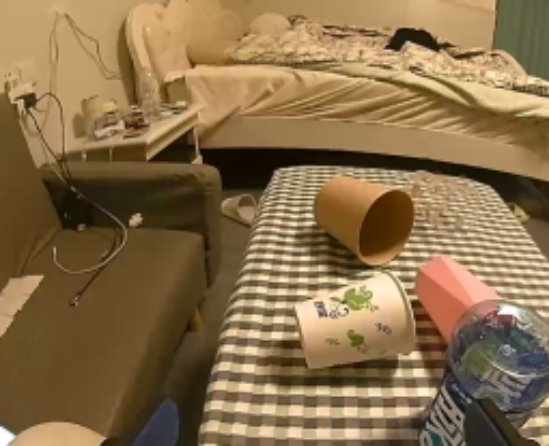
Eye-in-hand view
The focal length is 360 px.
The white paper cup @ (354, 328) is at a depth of 245 mm.
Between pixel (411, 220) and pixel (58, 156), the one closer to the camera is pixel (411, 220).
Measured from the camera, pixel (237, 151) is 1847 mm away.
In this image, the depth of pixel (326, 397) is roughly 248 mm.
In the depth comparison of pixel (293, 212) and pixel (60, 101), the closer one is pixel (293, 212).
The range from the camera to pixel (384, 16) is 2465 mm.
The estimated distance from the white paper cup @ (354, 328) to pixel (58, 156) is 1229 mm.
